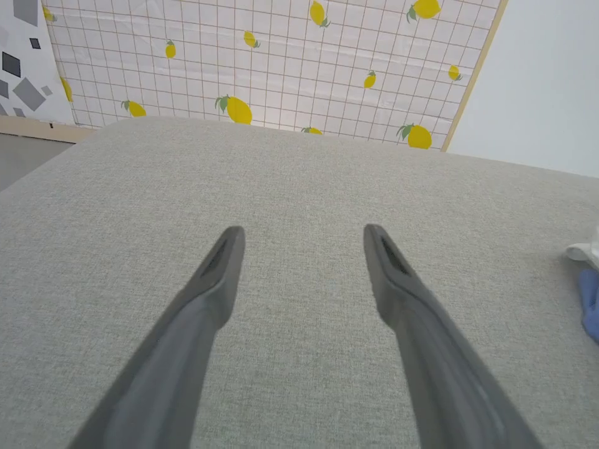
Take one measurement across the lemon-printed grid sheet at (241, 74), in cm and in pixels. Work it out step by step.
Actual size: about 127.2 cm
Edge pixels: (61, 74), (471, 74)
Size in the image = 471 - 61 = 410 px
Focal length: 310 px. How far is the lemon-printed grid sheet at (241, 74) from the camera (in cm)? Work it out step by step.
Depth = focal length * actual size / size in the image = 310 * 127.2 / 410 = 96.2 cm
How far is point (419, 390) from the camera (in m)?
0.07
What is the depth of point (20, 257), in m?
0.24
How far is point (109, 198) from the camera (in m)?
0.30
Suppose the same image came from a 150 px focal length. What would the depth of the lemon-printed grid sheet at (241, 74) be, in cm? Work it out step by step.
Depth = focal length * actual size / size in the image = 150 * 127.2 / 410 = 46.5 cm
